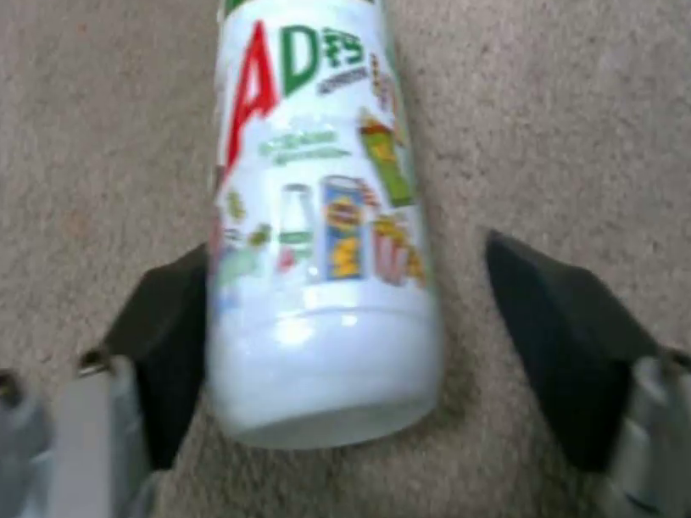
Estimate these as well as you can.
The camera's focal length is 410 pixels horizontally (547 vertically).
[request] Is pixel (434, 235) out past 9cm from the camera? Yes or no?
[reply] Yes
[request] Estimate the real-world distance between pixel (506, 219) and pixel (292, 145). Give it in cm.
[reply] ~8.5cm
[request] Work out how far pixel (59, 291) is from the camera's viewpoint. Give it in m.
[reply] I'd estimate 0.151m.
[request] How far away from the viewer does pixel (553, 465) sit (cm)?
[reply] 12.8cm from the camera.
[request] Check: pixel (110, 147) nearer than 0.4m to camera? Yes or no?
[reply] Yes
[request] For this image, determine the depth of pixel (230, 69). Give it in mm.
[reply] About 120mm.
